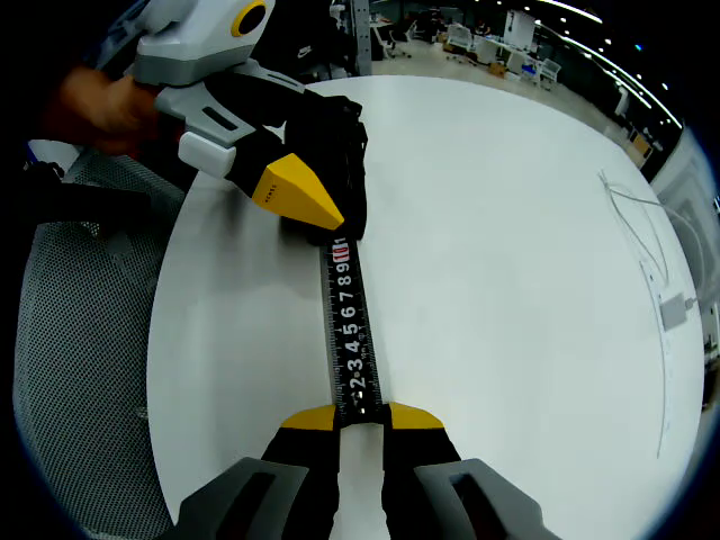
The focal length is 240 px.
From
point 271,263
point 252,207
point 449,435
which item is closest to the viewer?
point 449,435

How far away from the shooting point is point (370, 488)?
10.3 centimetres

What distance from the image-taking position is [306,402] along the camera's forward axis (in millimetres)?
127

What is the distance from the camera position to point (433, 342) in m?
0.137

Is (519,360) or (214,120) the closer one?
(214,120)

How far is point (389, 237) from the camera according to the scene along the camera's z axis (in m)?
0.166

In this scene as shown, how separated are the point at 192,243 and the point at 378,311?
0.182m

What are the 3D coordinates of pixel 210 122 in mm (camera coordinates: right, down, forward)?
(-79, -85, 82)

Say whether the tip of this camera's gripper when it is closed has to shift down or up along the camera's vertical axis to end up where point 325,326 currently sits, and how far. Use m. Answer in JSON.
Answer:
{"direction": "up", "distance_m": 0.037}

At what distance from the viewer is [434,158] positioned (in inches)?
7.93

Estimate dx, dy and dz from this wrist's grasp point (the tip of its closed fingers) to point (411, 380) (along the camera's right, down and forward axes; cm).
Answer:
(2.4, -0.7, 0.3)

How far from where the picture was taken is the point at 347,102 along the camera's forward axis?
132 millimetres

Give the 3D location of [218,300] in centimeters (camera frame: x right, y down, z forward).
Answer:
(-10.9, 1.1, 15.5)

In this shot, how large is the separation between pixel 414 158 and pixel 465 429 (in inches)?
8.90

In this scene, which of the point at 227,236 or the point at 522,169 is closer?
the point at 227,236

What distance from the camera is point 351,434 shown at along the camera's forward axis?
118mm

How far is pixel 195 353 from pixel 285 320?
3.12 inches

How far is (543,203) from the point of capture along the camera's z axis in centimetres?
18.1

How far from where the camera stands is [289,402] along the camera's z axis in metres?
0.127

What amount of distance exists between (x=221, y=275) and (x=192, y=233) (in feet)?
0.236

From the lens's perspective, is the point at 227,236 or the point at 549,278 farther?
the point at 227,236

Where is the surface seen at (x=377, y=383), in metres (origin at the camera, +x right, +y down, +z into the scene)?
(0.007, 0.048, 0.111)

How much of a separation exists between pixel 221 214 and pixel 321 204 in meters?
0.139

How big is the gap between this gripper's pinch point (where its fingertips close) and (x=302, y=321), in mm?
63

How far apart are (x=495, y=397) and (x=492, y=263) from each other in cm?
9.4

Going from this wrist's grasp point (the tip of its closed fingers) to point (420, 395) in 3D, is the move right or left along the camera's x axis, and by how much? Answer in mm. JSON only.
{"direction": "right", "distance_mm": 29}

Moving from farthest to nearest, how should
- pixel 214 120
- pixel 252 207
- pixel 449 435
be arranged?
1. pixel 252 207
2. pixel 449 435
3. pixel 214 120
